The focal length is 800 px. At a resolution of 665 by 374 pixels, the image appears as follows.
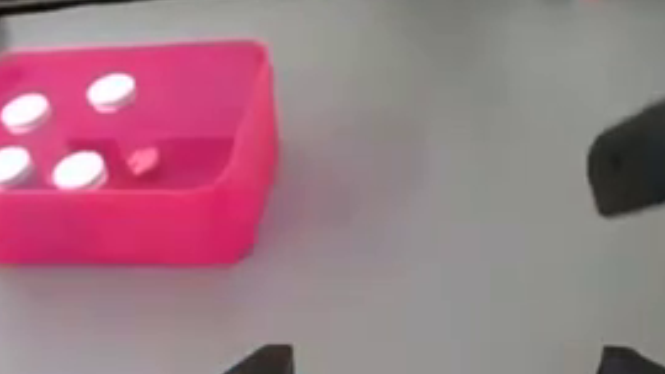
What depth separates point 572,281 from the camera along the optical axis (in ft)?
1.29

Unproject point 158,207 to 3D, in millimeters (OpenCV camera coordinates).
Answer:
(-88, 11, 415)

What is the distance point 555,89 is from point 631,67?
2.04 inches

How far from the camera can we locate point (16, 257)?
1.524ft

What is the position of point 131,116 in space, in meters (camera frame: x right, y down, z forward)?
(-0.128, -0.044, 0.524)

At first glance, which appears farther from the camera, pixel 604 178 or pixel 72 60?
pixel 72 60

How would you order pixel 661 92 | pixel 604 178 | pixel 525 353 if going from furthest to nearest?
pixel 661 92
pixel 525 353
pixel 604 178

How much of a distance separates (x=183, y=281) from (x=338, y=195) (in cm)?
10.1

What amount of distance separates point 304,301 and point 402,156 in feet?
0.38

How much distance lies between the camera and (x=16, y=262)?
469mm

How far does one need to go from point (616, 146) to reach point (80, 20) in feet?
1.76

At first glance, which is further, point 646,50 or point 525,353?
point 646,50

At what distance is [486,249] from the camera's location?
0.42 meters

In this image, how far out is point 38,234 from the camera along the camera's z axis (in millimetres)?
444

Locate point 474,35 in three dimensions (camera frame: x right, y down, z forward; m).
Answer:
(0.098, -0.104, 0.553)

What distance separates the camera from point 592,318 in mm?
377

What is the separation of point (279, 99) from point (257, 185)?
0.10 metres

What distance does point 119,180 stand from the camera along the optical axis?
0.51 meters

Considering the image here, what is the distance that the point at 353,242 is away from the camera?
441 mm

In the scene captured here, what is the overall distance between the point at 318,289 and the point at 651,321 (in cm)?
16.8

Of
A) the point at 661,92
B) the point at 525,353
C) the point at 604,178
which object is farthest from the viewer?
the point at 661,92

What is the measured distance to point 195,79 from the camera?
0.50m

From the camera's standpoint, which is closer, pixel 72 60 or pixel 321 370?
pixel 321 370
